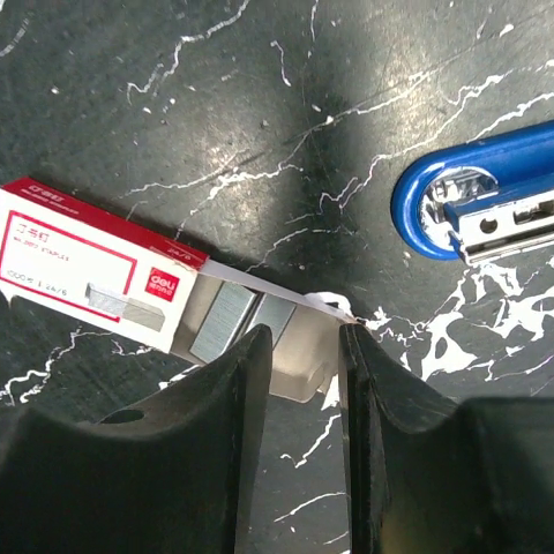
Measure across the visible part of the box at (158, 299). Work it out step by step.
Physical size ≈ 3.8 cm
Edge pixels: (141, 341), (182, 245)
Size in pixels = √((182 − 141)² + (341 − 245)²) = 104 px
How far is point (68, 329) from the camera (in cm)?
18.2
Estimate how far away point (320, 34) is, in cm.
13.7
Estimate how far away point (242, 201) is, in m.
0.16
